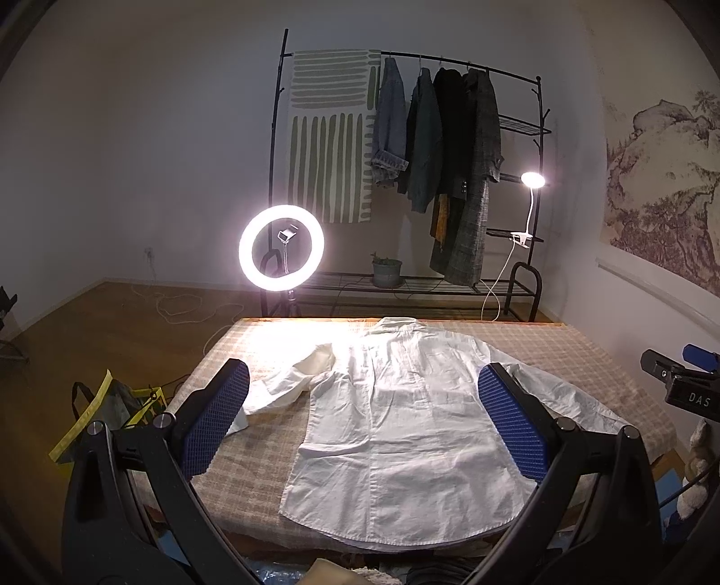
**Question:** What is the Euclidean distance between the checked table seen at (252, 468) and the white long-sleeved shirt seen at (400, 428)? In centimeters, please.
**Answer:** 24.5 cm

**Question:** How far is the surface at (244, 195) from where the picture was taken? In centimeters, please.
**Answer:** 146.4 cm

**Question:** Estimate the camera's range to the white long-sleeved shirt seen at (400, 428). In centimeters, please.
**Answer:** 40.5 cm

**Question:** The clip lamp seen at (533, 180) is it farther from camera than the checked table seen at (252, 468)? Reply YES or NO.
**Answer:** YES

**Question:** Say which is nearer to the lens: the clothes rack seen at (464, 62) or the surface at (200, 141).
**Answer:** The clothes rack seen at (464, 62)

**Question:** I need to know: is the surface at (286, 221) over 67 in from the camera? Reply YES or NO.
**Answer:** NO

